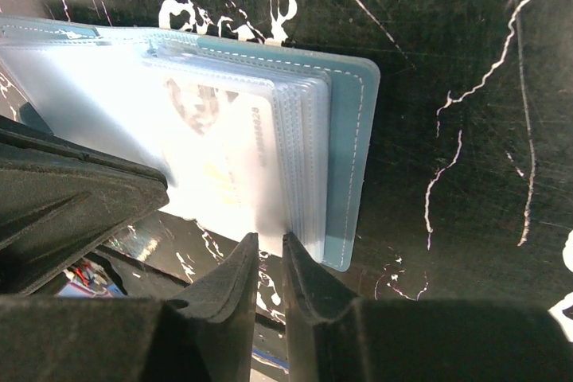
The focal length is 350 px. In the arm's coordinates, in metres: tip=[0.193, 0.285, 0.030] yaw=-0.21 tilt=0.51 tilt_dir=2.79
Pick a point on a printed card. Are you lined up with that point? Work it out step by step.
Printed card: pixel (214, 143)
Going straight down, the gripper lands at: (273, 232)
Gap right in the image ≈ -0.023 m
Gap up in the image ≈ 0.042 m
Image right, in the arm's axes = (cos(yaw), sin(yaw)) = (cos(-0.21), sin(-0.21)) = (0.978, -0.208)
Image up, in the arm's axes = (-sin(yaw), cos(yaw)) = (0.208, 0.978)
Move = gap right · image right + gap up · image up = -0.023 · (0.978, -0.208) + 0.042 · (0.208, 0.978) = (-0.014, 0.046) m
Target = tip + move = (0.193, 0.285) + (-0.014, 0.046) = (0.179, 0.331) m
Distance to move = √((-0.014)² + 0.046²) = 0.048 m
Lined up (within 0.02 m)? 0.048 ≥ 0.02, so no
